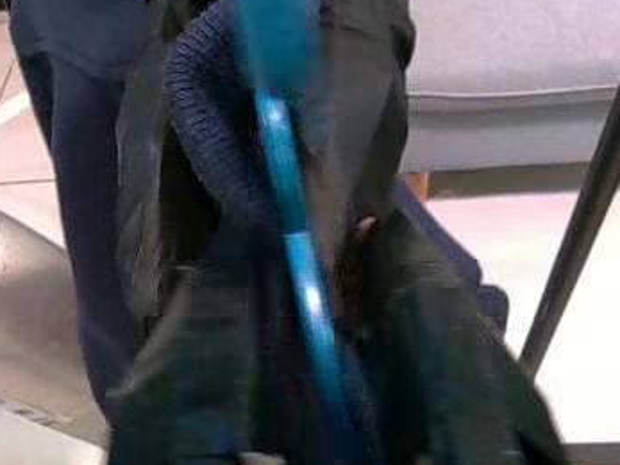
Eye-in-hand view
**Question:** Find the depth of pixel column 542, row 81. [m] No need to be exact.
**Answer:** 0.80 meters

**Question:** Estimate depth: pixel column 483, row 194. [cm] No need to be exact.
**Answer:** 105 centimeters

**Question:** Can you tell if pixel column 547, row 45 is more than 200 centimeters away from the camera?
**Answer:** No

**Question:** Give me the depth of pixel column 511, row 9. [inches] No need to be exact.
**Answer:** 32 inches

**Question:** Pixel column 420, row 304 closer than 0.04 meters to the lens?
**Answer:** No

